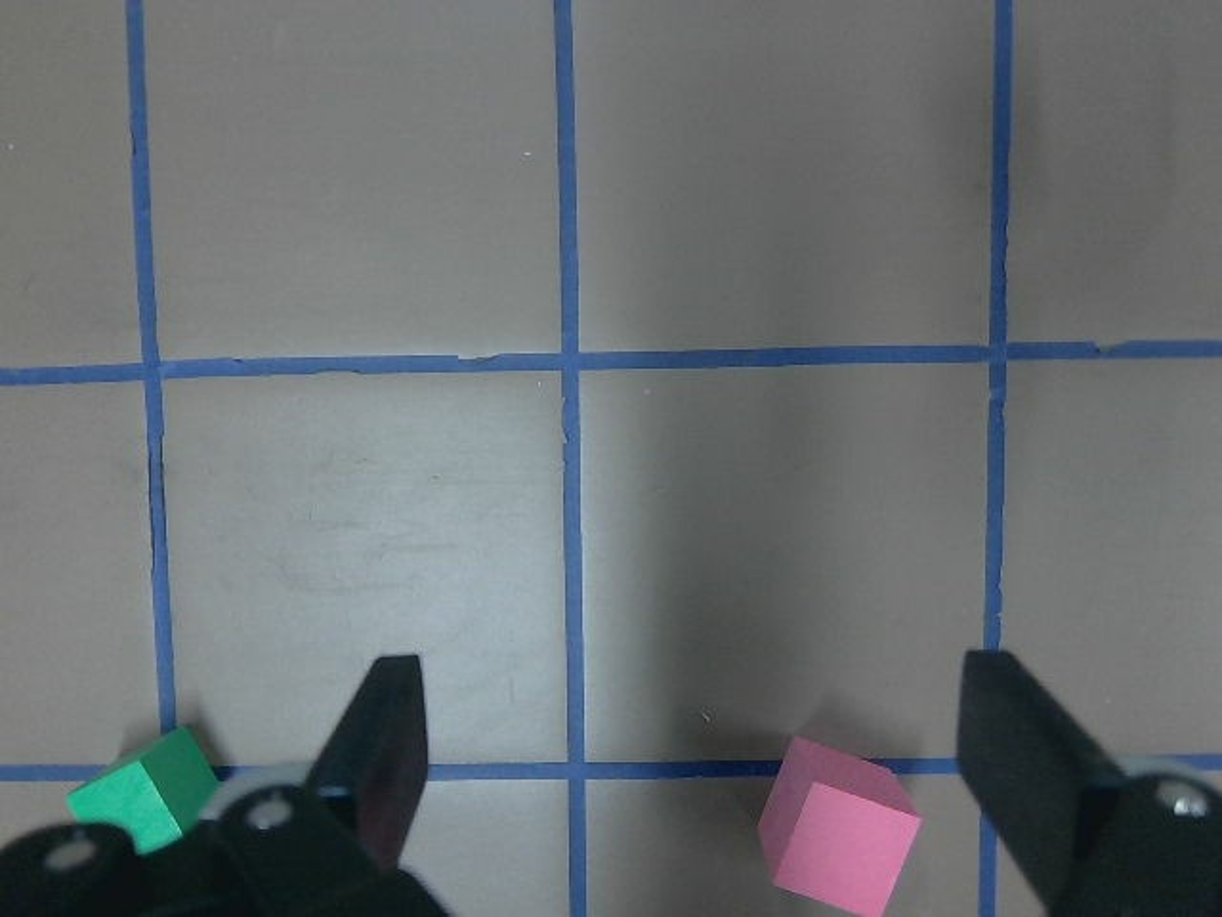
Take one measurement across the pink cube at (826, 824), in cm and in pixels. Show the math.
Physical span ≈ 7.7 cm
Opposite edges: (769, 803), (906, 855)
Apparent span = √((906 - 769)² + (855 - 803)²) = 147 px
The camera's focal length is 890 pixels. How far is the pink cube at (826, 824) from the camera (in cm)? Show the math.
Depth = focal length × physical span / apparent span = 890 × 7.7 / 147 = 46.6 cm
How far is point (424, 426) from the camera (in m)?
0.508
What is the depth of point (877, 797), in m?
0.467
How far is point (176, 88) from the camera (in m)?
0.495
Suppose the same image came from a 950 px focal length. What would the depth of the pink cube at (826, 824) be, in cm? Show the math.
Depth = focal length × physical span / apparent span = 950 × 7.7 / 147 = 49.8 cm
